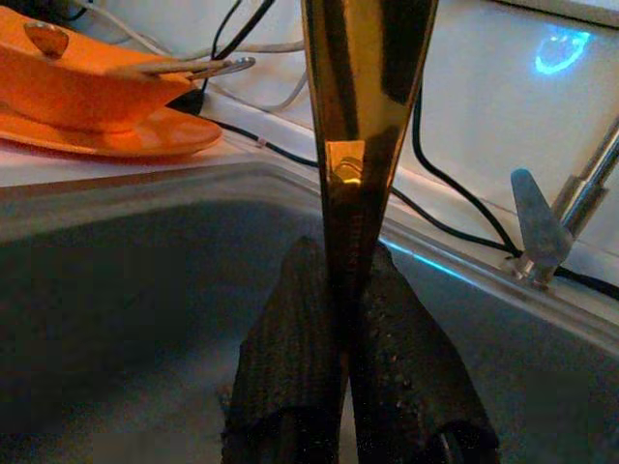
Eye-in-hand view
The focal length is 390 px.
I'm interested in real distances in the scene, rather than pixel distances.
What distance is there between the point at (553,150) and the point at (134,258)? Roughly 0.345 m in a straight line.
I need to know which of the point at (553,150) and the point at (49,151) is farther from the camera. The point at (553,150).
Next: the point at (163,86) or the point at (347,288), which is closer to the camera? The nearer one is the point at (347,288).
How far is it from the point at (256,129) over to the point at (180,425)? Roughly 0.310 m.
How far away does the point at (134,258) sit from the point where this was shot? 0.244 m or so.
